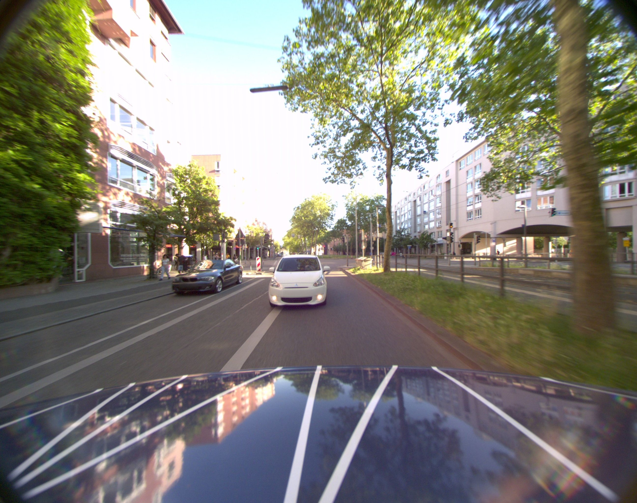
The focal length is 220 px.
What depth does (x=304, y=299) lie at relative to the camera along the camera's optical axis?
570 cm

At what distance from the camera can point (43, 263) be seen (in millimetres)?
8904

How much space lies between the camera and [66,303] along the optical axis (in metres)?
8.03

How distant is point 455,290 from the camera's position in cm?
664

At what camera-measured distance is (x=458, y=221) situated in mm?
46238

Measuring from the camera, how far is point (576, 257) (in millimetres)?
3055

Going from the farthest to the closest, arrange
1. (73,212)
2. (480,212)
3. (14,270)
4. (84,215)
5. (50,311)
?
(480,212) > (84,215) > (73,212) > (14,270) > (50,311)

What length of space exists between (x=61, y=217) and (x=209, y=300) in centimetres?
745

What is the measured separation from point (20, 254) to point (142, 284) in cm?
475

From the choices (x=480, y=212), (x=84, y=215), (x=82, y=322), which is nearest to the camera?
(x=82, y=322)

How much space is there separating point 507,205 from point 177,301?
4496 cm

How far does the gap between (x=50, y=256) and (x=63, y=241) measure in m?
0.74

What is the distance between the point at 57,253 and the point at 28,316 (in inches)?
177

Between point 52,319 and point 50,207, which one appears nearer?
point 52,319

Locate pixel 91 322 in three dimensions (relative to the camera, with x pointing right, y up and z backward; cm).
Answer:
(-598, -180, -586)

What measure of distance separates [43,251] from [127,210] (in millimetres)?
6959

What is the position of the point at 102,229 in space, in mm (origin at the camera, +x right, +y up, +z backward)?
(-11687, 1340, -12006)

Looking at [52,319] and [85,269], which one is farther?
[85,269]

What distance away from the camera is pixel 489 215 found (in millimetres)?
37767

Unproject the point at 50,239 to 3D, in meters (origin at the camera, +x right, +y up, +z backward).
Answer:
(-11.28, 0.59, -9.37)

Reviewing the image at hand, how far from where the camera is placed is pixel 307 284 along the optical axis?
20.0ft

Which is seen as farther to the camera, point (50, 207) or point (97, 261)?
point (97, 261)

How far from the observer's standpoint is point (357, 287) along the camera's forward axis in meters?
10.0
